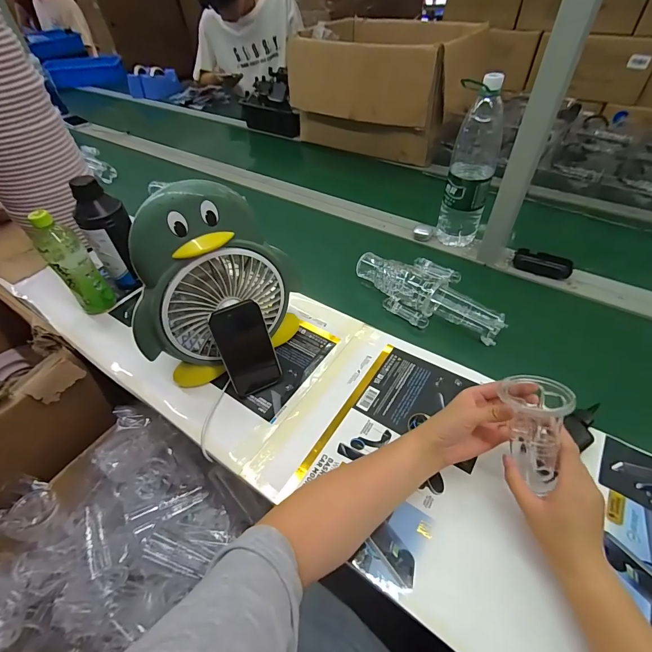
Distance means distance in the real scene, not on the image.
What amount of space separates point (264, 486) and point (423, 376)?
0.294m

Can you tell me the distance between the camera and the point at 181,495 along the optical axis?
629mm

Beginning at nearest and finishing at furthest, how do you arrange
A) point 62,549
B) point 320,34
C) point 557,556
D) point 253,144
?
1. point 557,556
2. point 62,549
3. point 320,34
4. point 253,144

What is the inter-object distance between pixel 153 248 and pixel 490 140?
0.653m

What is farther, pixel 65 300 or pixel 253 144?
pixel 253 144

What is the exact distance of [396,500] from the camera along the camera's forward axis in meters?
0.407

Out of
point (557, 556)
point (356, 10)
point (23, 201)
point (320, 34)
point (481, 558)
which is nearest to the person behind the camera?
point (557, 556)

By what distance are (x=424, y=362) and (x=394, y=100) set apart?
803 mm

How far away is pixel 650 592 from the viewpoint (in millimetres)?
377

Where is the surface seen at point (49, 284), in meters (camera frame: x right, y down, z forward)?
(-0.613, -0.093, 0.775)

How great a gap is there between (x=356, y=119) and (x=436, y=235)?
50.3 cm

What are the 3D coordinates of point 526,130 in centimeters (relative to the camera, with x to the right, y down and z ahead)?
(33.5, -32.7, 58.5)

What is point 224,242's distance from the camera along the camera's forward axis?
1.561 ft

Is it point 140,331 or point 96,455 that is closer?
point 140,331

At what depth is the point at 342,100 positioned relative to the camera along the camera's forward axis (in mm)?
1057

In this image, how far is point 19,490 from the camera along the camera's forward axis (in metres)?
0.577

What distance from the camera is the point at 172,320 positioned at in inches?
19.27

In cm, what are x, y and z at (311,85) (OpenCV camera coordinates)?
(-4.5, -75.3, 109.5)

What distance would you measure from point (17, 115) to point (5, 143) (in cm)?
6.1

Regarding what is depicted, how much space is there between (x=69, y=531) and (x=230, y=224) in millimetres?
586

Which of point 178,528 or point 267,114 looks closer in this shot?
point 178,528

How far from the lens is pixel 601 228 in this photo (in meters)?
1.039

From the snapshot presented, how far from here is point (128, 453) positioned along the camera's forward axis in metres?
0.629
